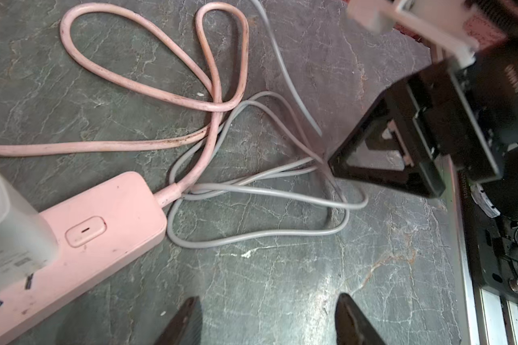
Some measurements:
### how far till the fingertips are even with the pink power strip near (108, 224)
The approach depth from the fingertips to the pink power strip near (108, 224) is about 0.06 meters.

### Align with the pink power strip near (108, 224): left or right?
For alignment with the pink power strip near (108, 224), the direction of travel is left.

